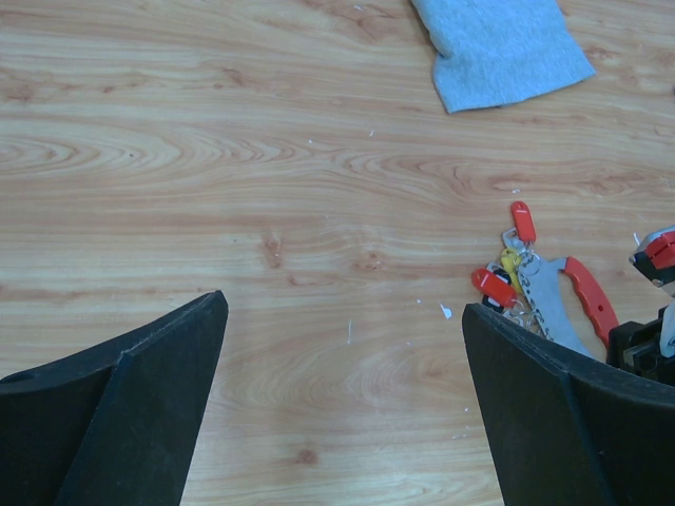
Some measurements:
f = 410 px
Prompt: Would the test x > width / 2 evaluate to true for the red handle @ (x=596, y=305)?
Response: yes

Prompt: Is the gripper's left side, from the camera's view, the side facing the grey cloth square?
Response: no

